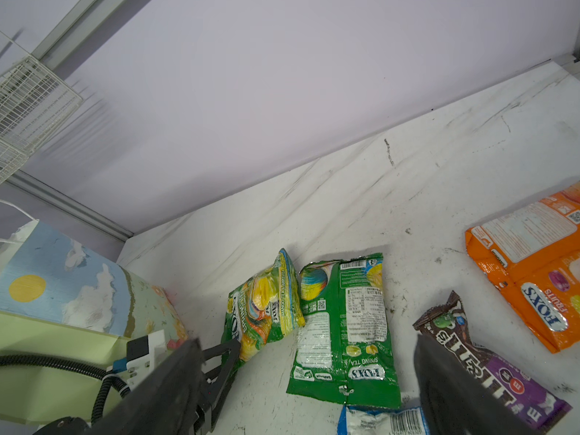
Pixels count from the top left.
The orange packet near 566,262, left of the hand or right of it? Answer: Right.
how far ahead of the gripper tips is the orange packet near 566,262 along its axis Answer: Approximately 0.124 m.
